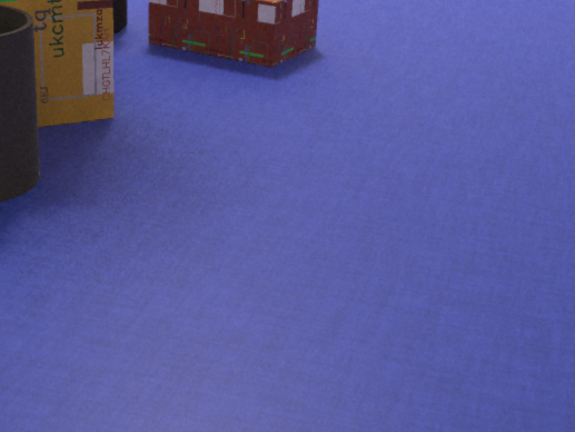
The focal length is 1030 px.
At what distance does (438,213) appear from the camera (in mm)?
578

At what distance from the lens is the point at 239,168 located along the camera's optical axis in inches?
24.49

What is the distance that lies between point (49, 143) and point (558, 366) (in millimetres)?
353

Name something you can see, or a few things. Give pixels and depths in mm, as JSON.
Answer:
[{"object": "box", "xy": [234, 16], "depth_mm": 826}]

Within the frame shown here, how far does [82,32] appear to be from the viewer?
2.155ft

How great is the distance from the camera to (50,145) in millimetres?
639

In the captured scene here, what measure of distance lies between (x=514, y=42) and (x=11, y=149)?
1.803 feet

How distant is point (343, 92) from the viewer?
2.546ft

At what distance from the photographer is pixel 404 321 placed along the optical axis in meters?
0.464

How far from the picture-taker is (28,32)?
0.543m

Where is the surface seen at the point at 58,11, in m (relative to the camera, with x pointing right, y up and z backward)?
(-0.144, 0.128, -0.643)

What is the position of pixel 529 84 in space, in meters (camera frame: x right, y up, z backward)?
(0.194, 0.106, -0.827)

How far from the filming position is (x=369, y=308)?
47.2 cm

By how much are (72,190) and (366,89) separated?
0.291m
